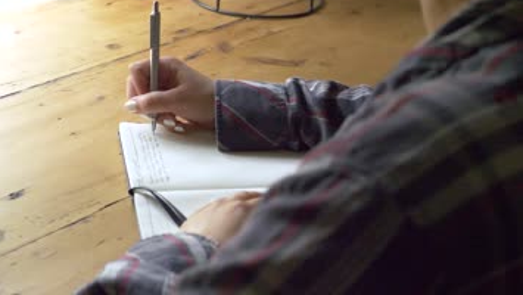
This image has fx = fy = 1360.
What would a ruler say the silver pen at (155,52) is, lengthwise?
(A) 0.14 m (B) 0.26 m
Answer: A
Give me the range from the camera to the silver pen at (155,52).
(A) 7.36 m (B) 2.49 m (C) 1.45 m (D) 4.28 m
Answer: C
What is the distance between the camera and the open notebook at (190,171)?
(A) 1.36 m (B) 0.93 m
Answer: A
